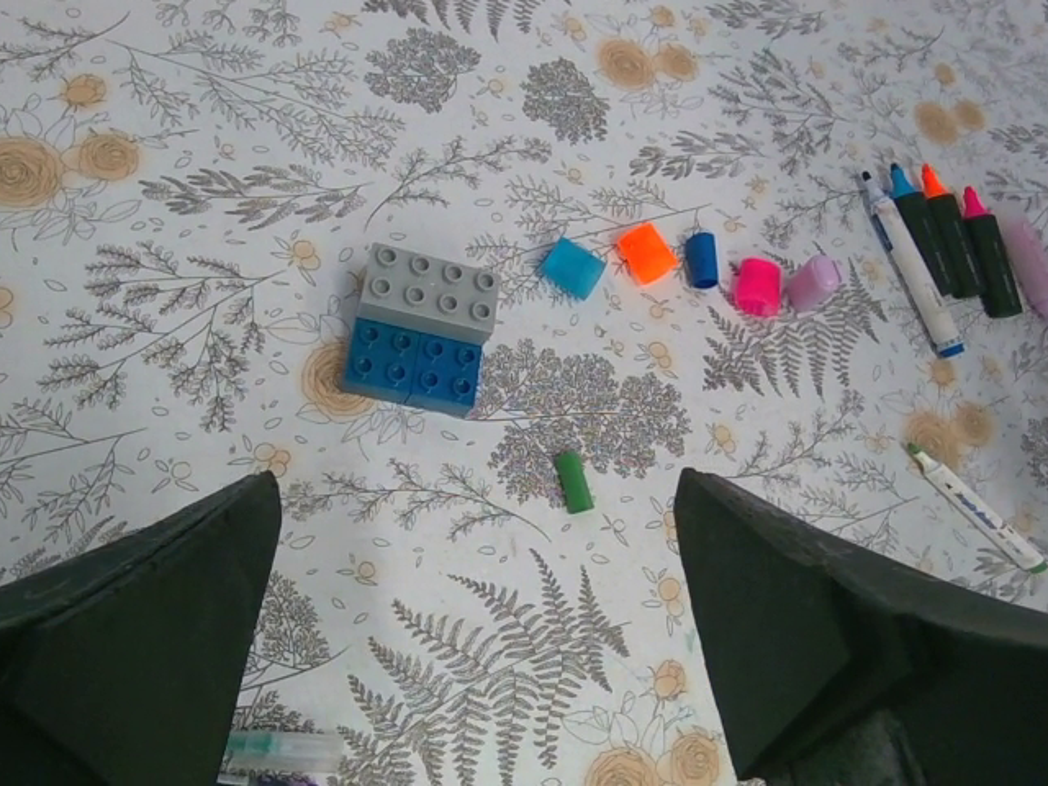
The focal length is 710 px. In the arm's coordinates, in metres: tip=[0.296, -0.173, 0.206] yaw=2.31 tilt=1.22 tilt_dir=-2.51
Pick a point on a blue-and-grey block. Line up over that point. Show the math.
Blue-and-grey block: pixel (433, 295)
Going straight down, the gripper lands at: (362, 573)
Gap right in the picture ≈ 0.020 m
Gap up in the picture ≈ 0.123 m
Picture right, in the arm's axes = (cos(yaw), sin(yaw)) = (cos(2.31), sin(2.31)) = (-0.674, 0.739)
Picture up, in the arm's axes = (-sin(yaw), cos(yaw)) = (-0.739, -0.674)
Move = gap right × picture right + gap up × picture up = 0.020 × (-0.674, 0.739) + 0.123 × (-0.739, -0.674) = (-0.104, -0.068) m
Goal = tip + move = (0.296, -0.173) + (-0.104, -0.068) = (0.192, -0.241) m
Length of the move = √((-0.104)² + (-0.068)²) = 0.124 m
Lined up before the move (within 0.02 m)? 0.124 ≥ 0.02, so no
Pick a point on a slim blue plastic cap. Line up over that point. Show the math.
Slim blue plastic cap: pixel (701, 261)
Going straight down, the gripper lands at: (362, 573)
Gap right in the picture ≈ 0.186 m
Gap up in the picture ≈ 0.185 m
Picture right, in the arm's axes = (cos(yaw), sin(yaw)) = (cos(2.31), sin(2.31)) = (-0.674, 0.739)
Picture up, in the arm's axes = (-sin(yaw), cos(yaw)) = (-0.739, -0.674)
Move = gap right × picture right + gap up × picture up = 0.186 × (-0.674, 0.739) + 0.185 × (-0.739, -0.674) = (-0.262, 0.013) m
Goal = tip + move = (0.296, -0.173) + (-0.262, 0.013) = (0.034, -0.160) m
Length of the move = √((-0.262)² + 0.013²) = 0.262 m
Lined up before the move (within 0.02 m)? 0.262 ≥ 0.02, so no
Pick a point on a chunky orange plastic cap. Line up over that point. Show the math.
Chunky orange plastic cap: pixel (649, 257)
Going straight down, the gripper lands at: (362, 573)
Gap right in the picture ≈ 0.152 m
Gap up in the picture ≈ 0.182 m
Picture right, in the arm's axes = (cos(yaw), sin(yaw)) = (cos(2.31), sin(2.31)) = (-0.674, 0.739)
Picture up, in the arm's axes = (-sin(yaw), cos(yaw)) = (-0.739, -0.674)
Move = gap right × picture right + gap up × picture up = 0.152 × (-0.674, 0.739) + 0.182 × (-0.739, -0.674) = (-0.237, -0.010) m
Goal = tip + move = (0.296, -0.173) + (-0.237, -0.010) = (0.059, -0.183) m
Length of the move = √((-0.237)² + (-0.010)²) = 0.237 m
Lined up before the move (within 0.02 m)? 0.237 ≥ 0.02, so no
